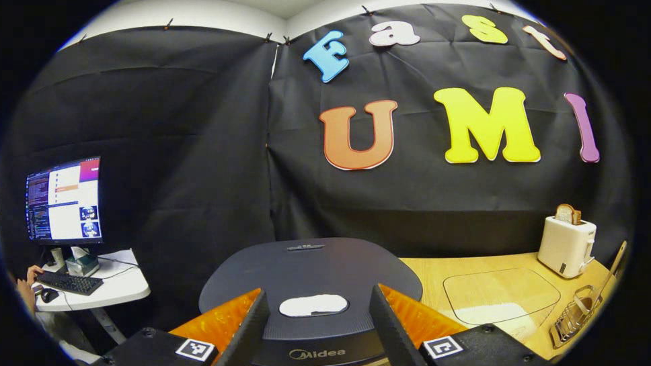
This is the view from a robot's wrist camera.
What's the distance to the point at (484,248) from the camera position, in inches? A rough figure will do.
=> That's 20 inches.
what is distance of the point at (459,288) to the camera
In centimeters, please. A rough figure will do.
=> About 36 centimeters.
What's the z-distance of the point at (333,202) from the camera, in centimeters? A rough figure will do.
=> 75 centimeters from the camera.
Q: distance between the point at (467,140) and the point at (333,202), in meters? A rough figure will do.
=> About 0.51 meters.
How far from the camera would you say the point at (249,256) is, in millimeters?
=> It's roughly 239 millimeters from the lens.
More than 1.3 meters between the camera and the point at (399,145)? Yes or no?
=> no
